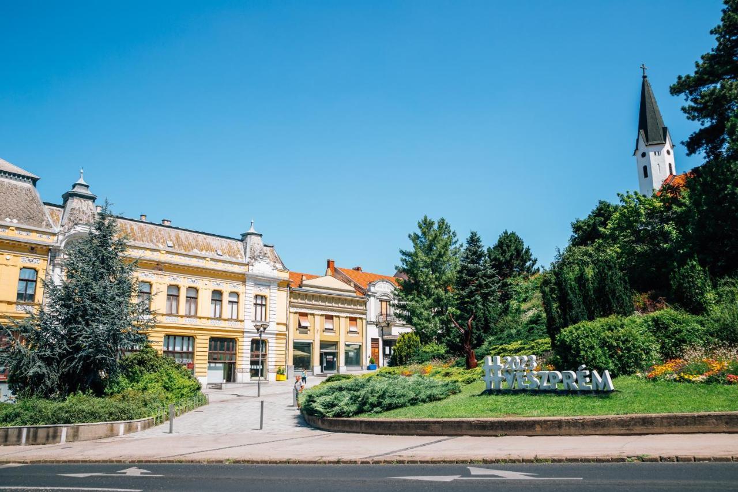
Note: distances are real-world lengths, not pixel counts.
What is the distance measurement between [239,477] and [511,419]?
6.73 metres

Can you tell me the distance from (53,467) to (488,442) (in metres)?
10.4

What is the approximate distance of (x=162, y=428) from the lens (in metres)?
20.1

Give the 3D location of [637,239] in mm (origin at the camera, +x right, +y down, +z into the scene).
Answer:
(15592, -401, 31781)

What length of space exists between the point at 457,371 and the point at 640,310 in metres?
8.41

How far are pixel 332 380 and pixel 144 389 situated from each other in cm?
956

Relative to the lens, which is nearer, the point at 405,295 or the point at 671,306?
the point at 671,306

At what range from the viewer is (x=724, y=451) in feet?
31.9

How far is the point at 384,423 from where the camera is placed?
15.7m

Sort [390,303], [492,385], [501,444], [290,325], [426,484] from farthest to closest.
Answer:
[390,303]
[290,325]
[492,385]
[501,444]
[426,484]

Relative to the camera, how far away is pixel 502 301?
1588 inches

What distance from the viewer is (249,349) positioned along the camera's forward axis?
45.8 meters

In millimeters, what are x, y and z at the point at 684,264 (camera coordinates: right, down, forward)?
(13207, 772, 22938)

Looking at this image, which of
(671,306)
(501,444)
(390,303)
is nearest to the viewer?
(501,444)

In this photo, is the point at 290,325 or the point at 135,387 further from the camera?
the point at 290,325

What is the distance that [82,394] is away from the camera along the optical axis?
20.7 m

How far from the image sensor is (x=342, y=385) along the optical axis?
65.1ft

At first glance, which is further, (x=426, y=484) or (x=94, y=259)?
(x=94, y=259)

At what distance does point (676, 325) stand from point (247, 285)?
3556 centimetres

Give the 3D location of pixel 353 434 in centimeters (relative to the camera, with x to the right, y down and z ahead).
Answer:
(-47, 562, 1633)

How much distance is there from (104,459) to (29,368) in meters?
9.43

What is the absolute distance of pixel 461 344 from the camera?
109 ft

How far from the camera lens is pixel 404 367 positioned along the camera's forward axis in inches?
1325
